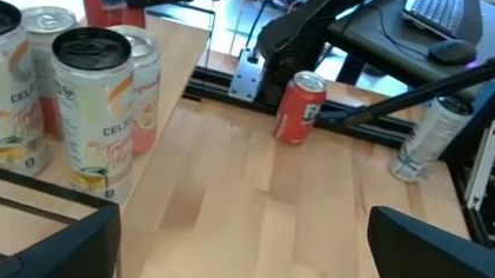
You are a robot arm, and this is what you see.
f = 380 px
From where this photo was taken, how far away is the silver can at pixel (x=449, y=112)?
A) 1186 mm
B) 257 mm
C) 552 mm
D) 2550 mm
C
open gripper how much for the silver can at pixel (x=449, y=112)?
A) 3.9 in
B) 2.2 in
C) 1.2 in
B
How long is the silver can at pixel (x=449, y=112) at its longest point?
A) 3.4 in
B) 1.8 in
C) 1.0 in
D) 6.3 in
D
